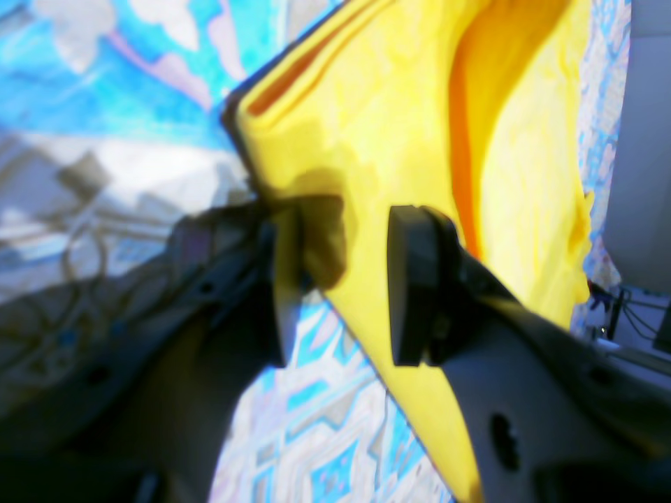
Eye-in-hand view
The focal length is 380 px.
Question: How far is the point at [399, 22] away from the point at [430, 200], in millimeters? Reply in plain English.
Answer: The segment joining the point at [399, 22] and the point at [430, 200] has a length of 74 mm.

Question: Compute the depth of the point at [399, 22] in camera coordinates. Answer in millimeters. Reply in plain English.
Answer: The distance between the lens and the point at [399, 22] is 132 mm.

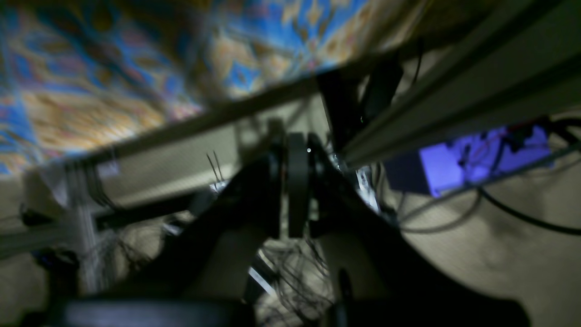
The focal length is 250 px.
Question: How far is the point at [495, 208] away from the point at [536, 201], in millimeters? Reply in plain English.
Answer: The segment joining the point at [495, 208] and the point at [536, 201] has a length of 91 mm.

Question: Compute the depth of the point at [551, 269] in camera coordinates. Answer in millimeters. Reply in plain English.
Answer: The distance between the lens and the point at [551, 269] is 587 mm.

